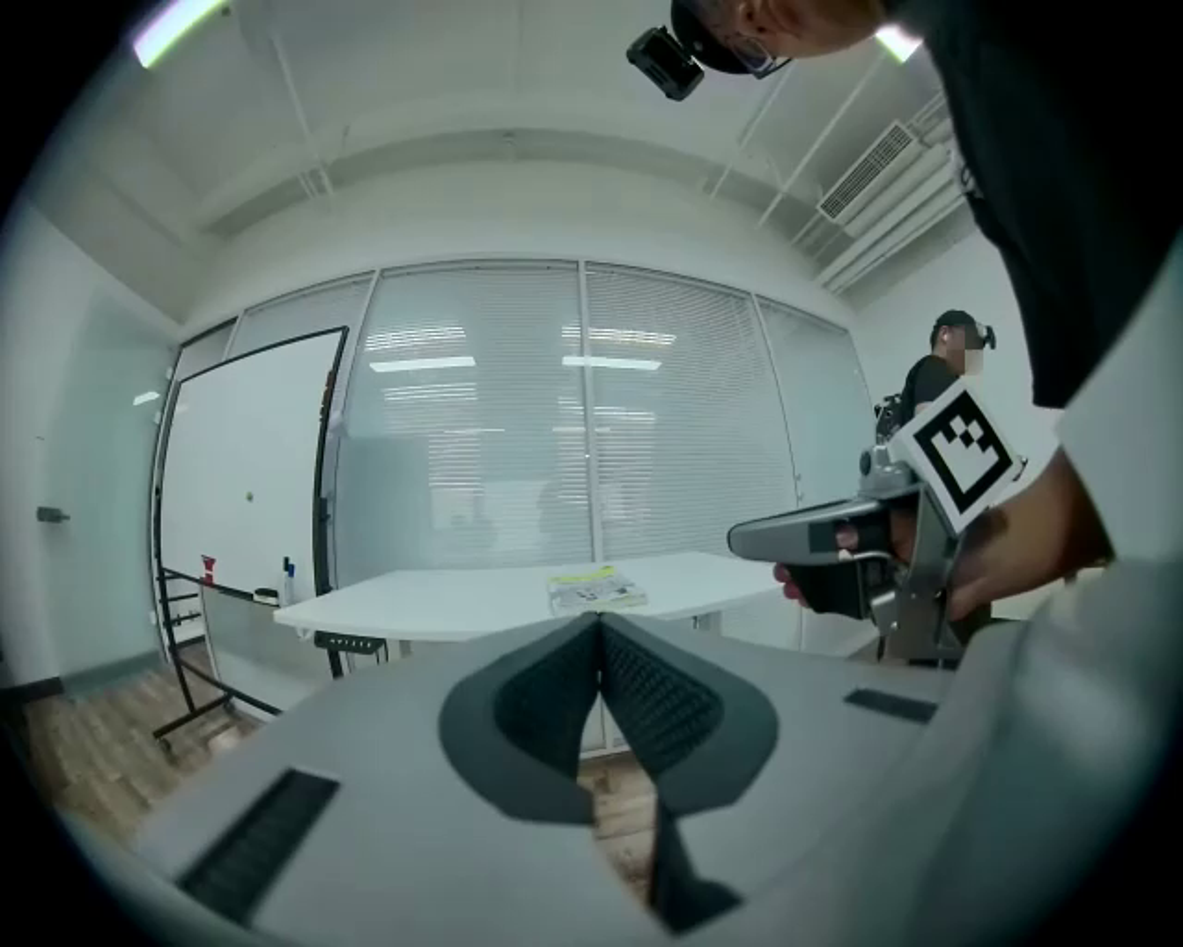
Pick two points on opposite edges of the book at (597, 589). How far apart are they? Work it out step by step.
Actual span ≈ 20.4 cm
Edges: (547, 592), (638, 588)
Apparent span = √((638 − 547)² + (592 − 588)²) = 91 px
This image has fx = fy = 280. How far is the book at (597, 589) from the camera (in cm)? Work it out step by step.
Depth = focal length × actual span / apparent span = 280 × 20.4 / 91 = 62.8 cm
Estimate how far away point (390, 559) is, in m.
0.92
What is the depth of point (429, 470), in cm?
100.3
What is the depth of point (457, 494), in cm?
101.2
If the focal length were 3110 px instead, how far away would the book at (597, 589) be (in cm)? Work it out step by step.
Depth = focal length × actual span / apparent span = 3110 × 20.4 / 91 = 697.2 cm
